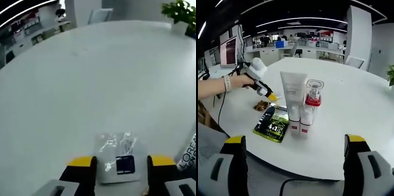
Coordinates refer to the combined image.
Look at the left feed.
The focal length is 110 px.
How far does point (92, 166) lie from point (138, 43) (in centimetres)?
41.0

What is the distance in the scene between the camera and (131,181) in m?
0.09

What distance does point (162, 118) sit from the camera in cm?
14.0

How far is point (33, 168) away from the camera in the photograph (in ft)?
0.38

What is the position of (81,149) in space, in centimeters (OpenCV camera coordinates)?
(-2.4, 6.6, 12.9)

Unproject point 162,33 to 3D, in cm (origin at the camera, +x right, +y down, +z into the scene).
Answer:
(39.1, -45.1, 52.8)

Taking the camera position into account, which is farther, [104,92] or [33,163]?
[104,92]

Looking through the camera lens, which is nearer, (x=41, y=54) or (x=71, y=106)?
(x=71, y=106)

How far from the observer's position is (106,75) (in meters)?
0.23

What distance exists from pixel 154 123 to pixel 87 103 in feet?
0.37

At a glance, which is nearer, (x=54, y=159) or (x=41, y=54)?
(x=54, y=159)

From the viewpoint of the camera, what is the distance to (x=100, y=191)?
3.51 inches

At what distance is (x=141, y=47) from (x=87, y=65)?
0.665 ft

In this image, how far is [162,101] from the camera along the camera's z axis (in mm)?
161

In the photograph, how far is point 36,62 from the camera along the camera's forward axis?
0.36m

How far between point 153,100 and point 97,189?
0.520 feet

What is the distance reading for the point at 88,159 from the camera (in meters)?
0.09
